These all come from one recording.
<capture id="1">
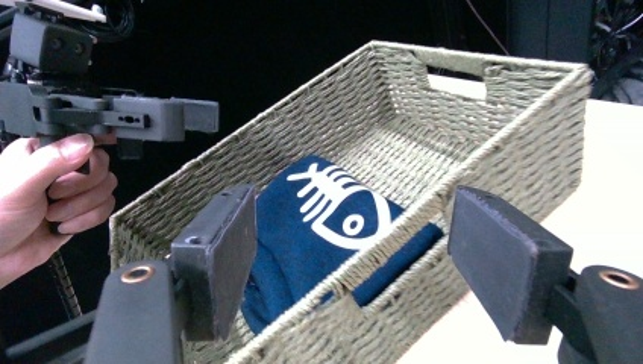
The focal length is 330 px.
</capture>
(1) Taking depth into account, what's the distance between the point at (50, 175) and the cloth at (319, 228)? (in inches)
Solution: 8.3
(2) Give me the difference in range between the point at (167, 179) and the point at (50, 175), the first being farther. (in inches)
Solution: 5.5
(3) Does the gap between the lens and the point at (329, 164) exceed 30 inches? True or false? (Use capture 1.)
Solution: false
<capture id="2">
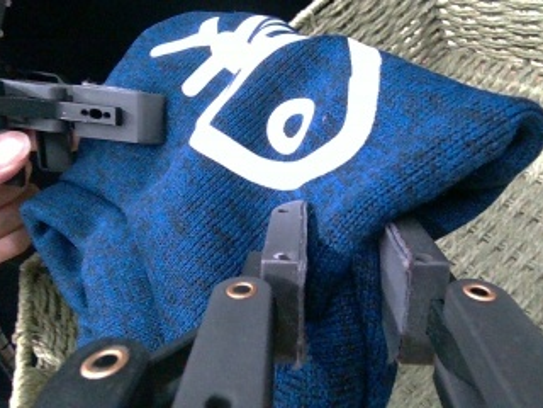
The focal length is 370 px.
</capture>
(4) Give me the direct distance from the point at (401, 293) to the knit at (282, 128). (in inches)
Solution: 3.1
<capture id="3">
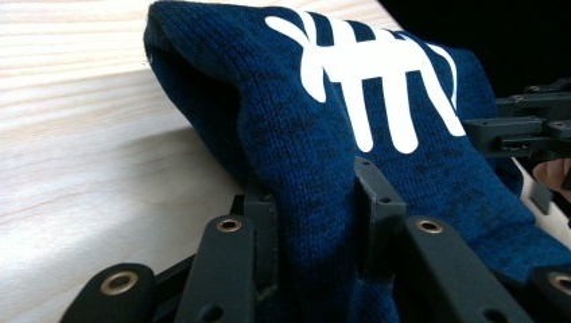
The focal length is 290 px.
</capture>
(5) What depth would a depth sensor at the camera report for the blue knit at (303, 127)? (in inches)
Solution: 3.0
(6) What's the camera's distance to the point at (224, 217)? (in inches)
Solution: 2.9
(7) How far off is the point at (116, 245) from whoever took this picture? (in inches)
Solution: 3.9
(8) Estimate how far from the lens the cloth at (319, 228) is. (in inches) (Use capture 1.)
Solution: 12.3
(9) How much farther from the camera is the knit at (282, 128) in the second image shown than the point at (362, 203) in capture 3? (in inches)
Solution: 2.2
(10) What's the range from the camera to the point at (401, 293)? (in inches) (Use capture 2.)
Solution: 3.0
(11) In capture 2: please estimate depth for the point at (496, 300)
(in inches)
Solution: 2.5
